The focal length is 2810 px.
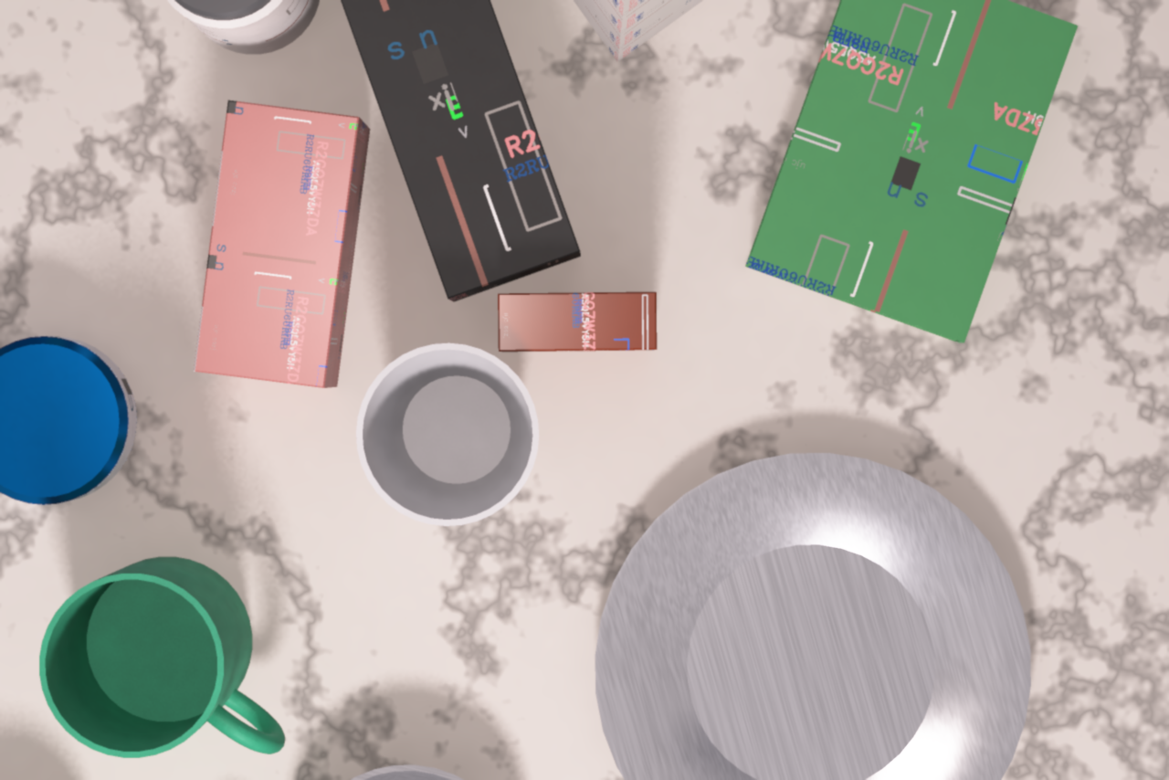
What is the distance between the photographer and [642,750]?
1.434m

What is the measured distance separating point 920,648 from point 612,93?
325 millimetres

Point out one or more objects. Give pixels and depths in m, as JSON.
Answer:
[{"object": "box", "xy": [282, 245], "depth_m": 1.371}, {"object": "mug", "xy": [152, 661], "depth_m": 1.443}]

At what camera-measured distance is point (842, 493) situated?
1433 millimetres

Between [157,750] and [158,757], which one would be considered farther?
[158,757]

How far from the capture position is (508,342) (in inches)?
53.52

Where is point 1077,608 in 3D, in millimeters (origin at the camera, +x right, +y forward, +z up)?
(253, 1446, -112)

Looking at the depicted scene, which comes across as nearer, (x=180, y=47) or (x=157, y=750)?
(x=157, y=750)

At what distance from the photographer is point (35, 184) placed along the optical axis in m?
1.444

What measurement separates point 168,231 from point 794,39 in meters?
0.336

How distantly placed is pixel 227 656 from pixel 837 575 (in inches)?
12.47

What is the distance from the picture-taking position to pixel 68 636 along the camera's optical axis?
1.385m

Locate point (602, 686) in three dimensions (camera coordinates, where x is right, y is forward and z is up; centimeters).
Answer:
(0.9, 143.1, -15.1)

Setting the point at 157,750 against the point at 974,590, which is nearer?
the point at 157,750

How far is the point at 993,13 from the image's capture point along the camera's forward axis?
1.422 meters

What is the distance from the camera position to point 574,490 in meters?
1.446

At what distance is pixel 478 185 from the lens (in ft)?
4.514

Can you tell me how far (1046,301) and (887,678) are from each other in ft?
0.688
